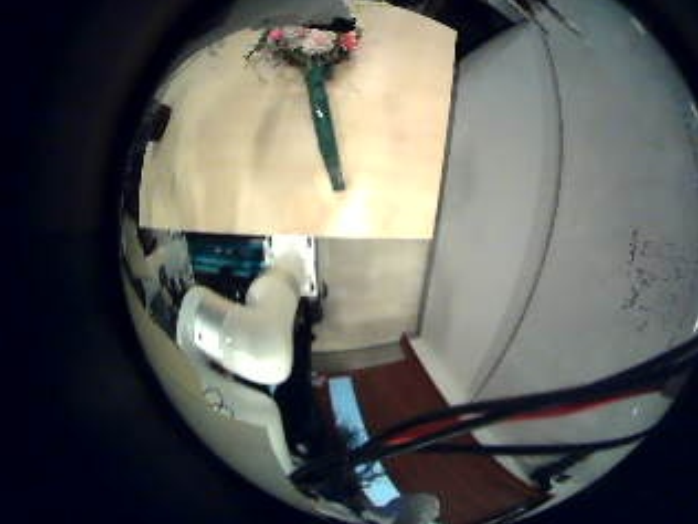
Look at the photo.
Query: What distance separates the pale wall at (535,195) from the spot at (511,164)? [centimetres] Answer in JSON.
Result: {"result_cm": 20.1}
Query: Need depth of the pale wall at (535,195) from the camera. [centimetres] Answer in JSON.
Result: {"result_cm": 31.3}
Query: Which is the far one, the spot at (548,279) or the spot at (345,339)? Answer in JSON.
Result: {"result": "spot at (345,339)"}
Query: What's the depth of the spot at (425,290) in this frame? [centimetres] Answer in JSON.
Result: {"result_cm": 131.1}
Query: Of the spot at (427,109) and the spot at (511,164), which is a longer way from the camera? Answer in JSON.
Result: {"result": "spot at (511,164)"}
Query: distance camera the spot at (361,348)
[centimetres] Answer in JSON.
Result: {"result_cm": 157.1}
